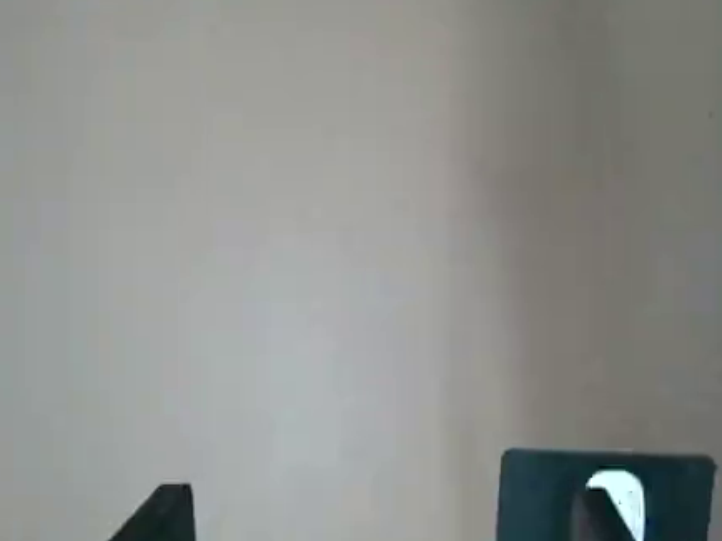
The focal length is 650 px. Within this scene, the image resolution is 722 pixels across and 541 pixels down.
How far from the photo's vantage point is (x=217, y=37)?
23.03 inches

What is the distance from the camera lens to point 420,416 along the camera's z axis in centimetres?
60.8

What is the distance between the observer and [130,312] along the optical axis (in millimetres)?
621

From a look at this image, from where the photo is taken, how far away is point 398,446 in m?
0.613

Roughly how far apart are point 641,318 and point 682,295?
0.044m

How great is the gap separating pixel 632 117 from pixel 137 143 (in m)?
0.445

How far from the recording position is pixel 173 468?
0.635 metres

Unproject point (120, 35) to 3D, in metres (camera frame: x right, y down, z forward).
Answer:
(-0.210, -0.206, 0.593)

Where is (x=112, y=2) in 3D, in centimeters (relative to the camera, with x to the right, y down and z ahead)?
(-21.6, -23.4, 59.0)

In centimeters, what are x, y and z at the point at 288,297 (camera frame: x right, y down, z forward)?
(-6.6, 2.5, 60.6)

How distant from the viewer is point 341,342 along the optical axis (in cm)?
60.6

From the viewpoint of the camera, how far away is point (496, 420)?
601 mm

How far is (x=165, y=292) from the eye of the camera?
0.615 metres

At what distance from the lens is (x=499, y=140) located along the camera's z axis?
0.572 meters

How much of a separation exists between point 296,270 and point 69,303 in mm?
216

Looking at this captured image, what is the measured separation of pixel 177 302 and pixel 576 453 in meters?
0.403

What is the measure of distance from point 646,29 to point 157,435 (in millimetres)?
585

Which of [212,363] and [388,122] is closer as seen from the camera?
[388,122]

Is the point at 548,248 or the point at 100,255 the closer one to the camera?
the point at 548,248

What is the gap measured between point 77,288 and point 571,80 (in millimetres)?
489

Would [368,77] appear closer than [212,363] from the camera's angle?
Yes
